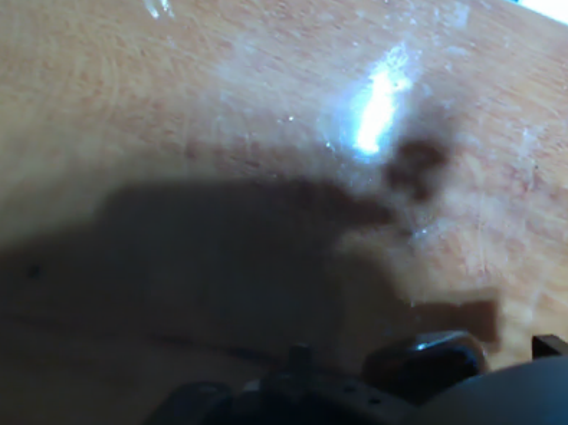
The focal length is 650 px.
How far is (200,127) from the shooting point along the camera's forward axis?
0.882ft

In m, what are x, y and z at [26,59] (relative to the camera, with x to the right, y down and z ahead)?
(-0.103, -0.061, 0.265)

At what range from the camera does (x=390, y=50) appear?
0.27 meters

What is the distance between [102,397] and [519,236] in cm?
18.9

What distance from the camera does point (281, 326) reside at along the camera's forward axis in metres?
0.28

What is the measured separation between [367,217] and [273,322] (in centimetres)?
6.0

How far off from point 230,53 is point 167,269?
3.66 inches

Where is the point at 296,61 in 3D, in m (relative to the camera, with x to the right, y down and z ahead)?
(0.005, -0.063, 0.268)

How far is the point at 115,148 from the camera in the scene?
0.27 metres

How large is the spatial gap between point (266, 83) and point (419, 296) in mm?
111

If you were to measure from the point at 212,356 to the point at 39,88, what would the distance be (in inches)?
5.14

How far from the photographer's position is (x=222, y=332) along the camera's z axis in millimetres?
276

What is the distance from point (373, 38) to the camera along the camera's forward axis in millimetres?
268

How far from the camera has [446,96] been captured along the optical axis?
0.27m

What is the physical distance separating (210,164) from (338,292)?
3.00 inches

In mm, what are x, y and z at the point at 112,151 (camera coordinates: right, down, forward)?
(-70, -25, 269)

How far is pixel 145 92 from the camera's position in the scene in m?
0.27

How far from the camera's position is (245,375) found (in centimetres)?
27.8
